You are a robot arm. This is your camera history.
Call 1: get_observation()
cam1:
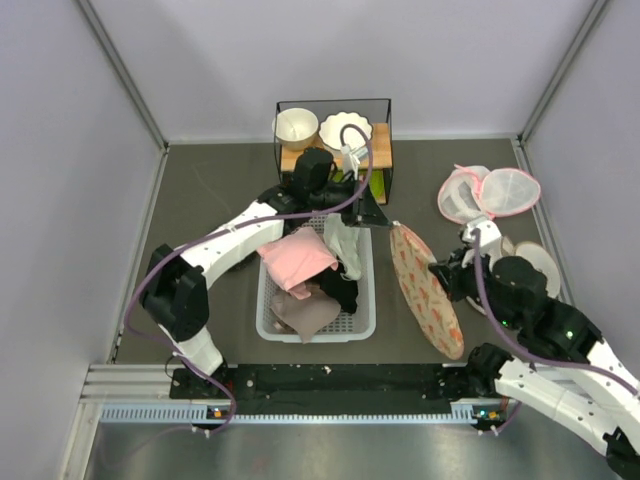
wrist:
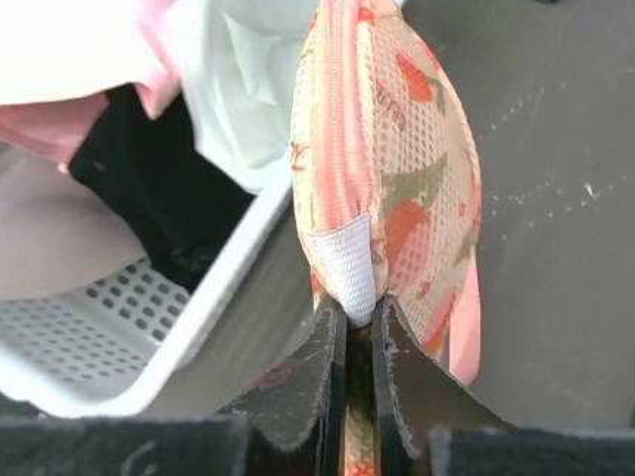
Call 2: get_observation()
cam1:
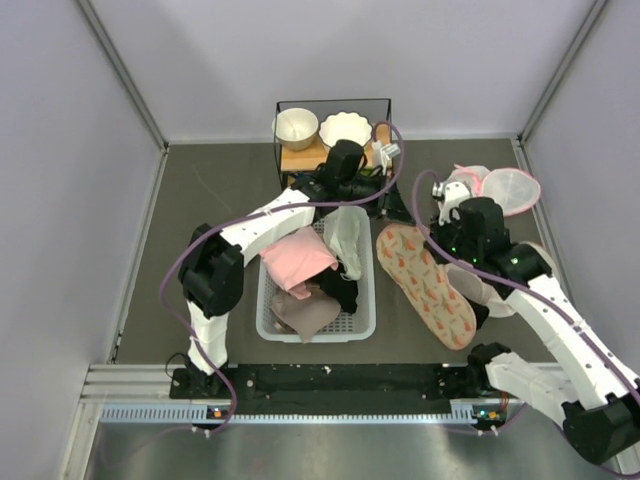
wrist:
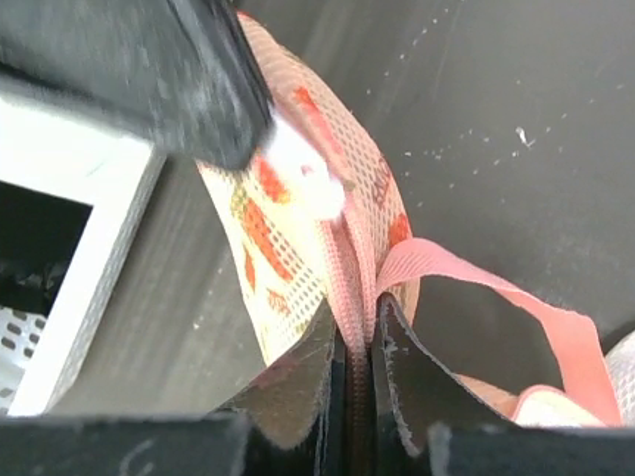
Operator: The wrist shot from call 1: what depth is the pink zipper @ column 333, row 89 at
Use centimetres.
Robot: Depth: 14.3 centimetres.
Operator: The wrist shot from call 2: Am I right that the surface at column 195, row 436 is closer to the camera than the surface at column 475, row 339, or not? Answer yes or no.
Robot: Yes.
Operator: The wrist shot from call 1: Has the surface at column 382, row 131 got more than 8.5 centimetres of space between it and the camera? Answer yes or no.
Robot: Yes.
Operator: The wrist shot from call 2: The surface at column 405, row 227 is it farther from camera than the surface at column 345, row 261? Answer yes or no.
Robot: Yes.
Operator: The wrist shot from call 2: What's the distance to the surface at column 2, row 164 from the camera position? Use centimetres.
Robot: I'd say 25.7 centimetres.
